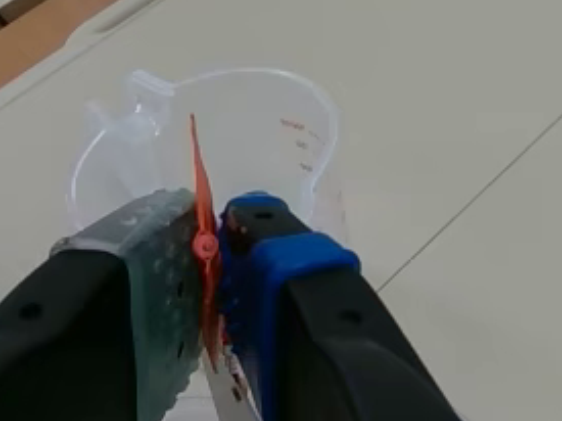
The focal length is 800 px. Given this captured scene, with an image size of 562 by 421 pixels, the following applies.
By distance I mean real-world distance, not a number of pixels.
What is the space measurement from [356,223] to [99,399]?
256 mm

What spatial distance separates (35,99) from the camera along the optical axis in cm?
45.1

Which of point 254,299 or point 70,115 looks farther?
point 70,115

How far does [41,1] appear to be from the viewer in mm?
994

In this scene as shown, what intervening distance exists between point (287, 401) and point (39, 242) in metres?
0.30

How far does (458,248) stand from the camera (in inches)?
12.82

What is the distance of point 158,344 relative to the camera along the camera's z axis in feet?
0.38

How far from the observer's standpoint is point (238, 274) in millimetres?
116

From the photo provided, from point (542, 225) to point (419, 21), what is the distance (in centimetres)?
15.4

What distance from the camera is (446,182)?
1.149 feet

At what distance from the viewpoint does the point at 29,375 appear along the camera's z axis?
82mm

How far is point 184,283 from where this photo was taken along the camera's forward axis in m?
0.12

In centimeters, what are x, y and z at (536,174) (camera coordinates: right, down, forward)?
(11.0, -1.5, 34.2)

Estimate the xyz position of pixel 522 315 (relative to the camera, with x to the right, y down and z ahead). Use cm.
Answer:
(9.1, 4.0, 29.9)

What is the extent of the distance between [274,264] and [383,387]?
29mm

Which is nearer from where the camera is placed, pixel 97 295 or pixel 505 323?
pixel 97 295

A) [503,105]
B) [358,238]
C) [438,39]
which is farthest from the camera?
[438,39]
